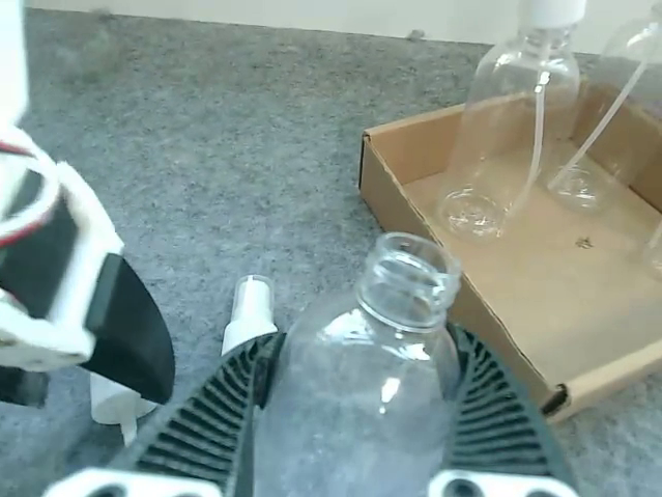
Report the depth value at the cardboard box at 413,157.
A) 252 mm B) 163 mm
A
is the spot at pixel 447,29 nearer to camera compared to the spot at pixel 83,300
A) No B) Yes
A
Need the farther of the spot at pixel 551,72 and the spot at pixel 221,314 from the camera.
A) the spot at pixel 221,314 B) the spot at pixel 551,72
A
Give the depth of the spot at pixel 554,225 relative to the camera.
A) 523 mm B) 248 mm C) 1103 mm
B
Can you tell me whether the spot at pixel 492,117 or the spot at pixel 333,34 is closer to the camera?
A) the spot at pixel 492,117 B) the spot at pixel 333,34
A
